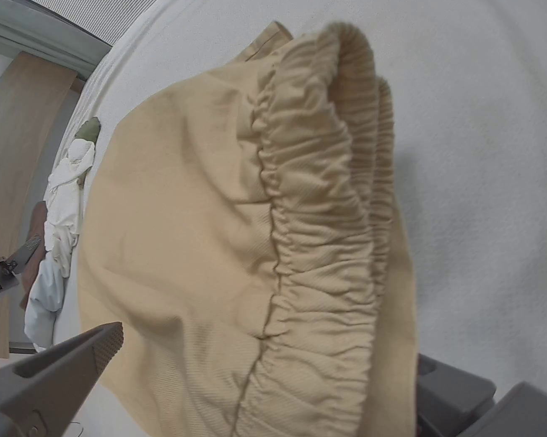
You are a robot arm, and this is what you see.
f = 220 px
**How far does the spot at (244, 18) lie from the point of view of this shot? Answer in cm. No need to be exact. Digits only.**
18

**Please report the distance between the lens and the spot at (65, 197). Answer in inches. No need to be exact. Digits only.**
11

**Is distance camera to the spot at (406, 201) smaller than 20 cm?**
yes

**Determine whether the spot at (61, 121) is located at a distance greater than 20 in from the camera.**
yes

